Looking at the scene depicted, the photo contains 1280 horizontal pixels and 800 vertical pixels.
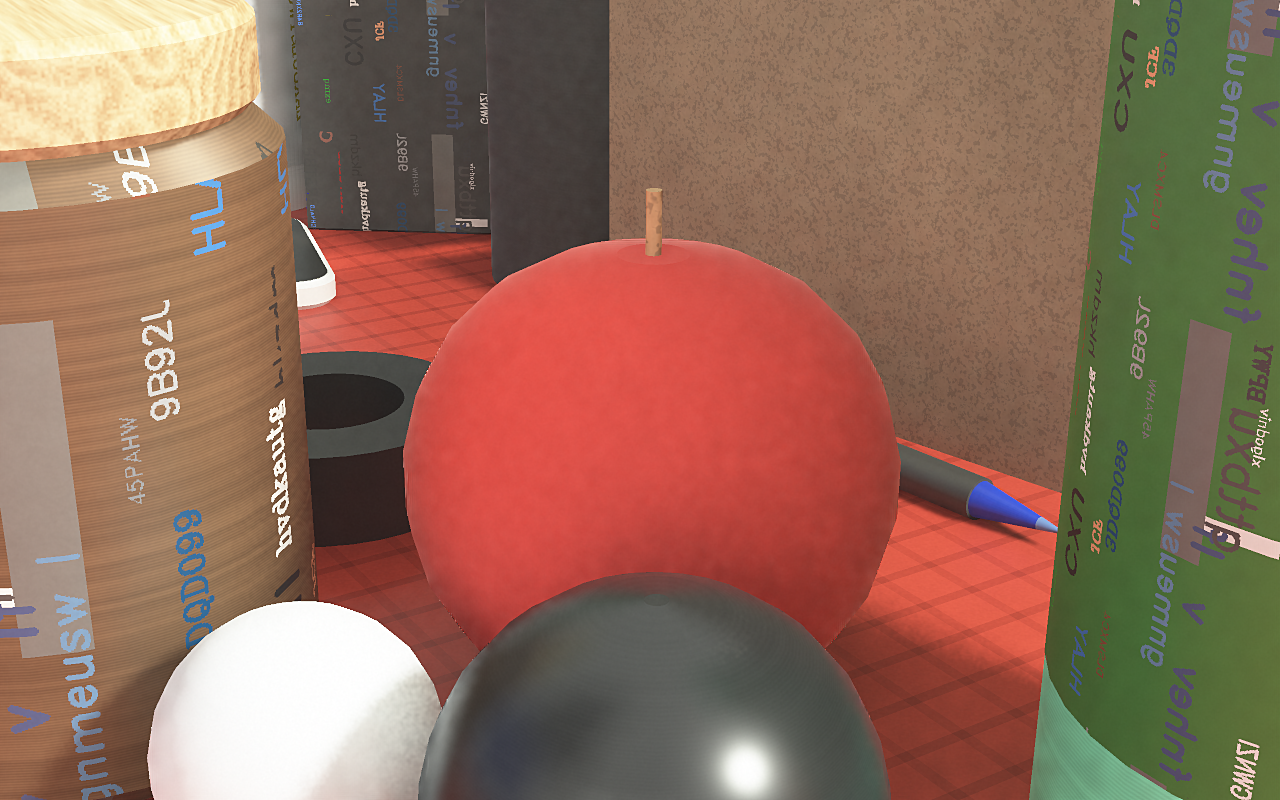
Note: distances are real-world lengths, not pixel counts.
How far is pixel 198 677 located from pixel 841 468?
0.095m

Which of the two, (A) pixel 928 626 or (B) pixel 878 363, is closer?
(A) pixel 928 626

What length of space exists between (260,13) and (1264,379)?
16.92 inches

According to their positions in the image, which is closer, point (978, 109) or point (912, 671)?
point (912, 671)

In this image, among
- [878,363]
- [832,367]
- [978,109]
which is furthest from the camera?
[878,363]

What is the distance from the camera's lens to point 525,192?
466mm

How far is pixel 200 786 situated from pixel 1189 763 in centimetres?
11.9

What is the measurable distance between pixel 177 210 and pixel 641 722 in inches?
3.76

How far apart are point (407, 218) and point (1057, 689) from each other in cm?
36.7

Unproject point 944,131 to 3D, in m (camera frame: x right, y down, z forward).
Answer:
(0.064, -0.057, 0.354)

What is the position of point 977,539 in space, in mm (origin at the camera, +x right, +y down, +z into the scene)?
(67, 28, 336)

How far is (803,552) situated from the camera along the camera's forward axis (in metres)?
0.243

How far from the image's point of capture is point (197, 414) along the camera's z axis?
0.762 feet

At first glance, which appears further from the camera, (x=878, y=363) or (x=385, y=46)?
(x=385, y=46)

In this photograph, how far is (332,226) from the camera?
21.29 inches

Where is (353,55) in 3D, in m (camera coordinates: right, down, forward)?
(-0.089, -0.107, 0.520)

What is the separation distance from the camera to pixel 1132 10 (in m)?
0.176

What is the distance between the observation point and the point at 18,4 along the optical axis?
23.6 cm

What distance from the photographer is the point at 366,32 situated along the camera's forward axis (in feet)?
1.696

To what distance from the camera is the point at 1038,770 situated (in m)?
0.216

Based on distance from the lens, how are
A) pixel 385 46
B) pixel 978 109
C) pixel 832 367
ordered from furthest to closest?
pixel 385 46 → pixel 978 109 → pixel 832 367

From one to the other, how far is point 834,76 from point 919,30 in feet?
0.083

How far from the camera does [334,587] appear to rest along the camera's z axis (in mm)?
315
